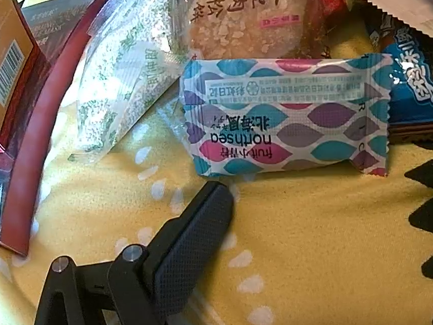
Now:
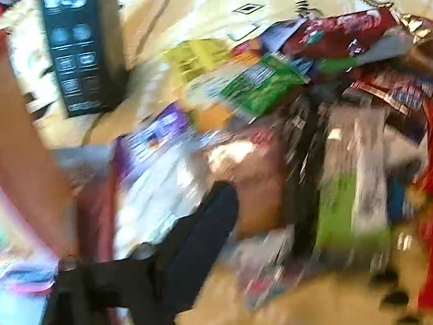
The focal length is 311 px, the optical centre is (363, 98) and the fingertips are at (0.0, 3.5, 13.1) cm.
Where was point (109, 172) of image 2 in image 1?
[84, 15]
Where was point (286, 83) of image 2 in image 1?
out of view
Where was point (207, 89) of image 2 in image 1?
out of view
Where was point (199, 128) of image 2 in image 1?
out of view
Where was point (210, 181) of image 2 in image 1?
[191, 2]
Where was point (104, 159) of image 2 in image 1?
[87, 3]
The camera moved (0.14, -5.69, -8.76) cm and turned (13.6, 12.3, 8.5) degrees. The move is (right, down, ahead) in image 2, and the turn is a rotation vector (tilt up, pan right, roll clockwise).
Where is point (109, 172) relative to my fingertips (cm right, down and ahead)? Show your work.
Match in image 1: (84, 15)
Lens distortion: too large to triangulate
Estimated depth ≈ 18.5 cm
Right of the camera ≈ -20.8 cm
Down from the camera ≈ 6.1 cm
From the fingertips = (right, down, depth) − fingertips = (-20.8, 6.1, 18.5) − (0.0, 3.5, 13.1) = (-20.8, 2.6, 5.4) cm
Would the fingertips close on that exact spot? no
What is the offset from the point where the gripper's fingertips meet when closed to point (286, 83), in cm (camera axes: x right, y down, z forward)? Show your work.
Match in image 1: out of view, so can't triangulate
Estimated depth ≈ 24.9 cm
Right of the camera = (x − centre x) × depth ÷ focal length = (286 − 363) × 24.9 ÷ 311 = -6.2 cm
Down from the camera = (y − centre y) × depth ÷ focal length = (83 − 98) × 24.9 ÷ 311 = -1.2 cm
From the fingertips = (right, down, depth) − fingertips = (-6.2, -1.2, 24.9) − (0.0, 3.5, 13.1) = (-6.2, -4.7, 11.8) cm
Would the fingertips close on that exact spot? no
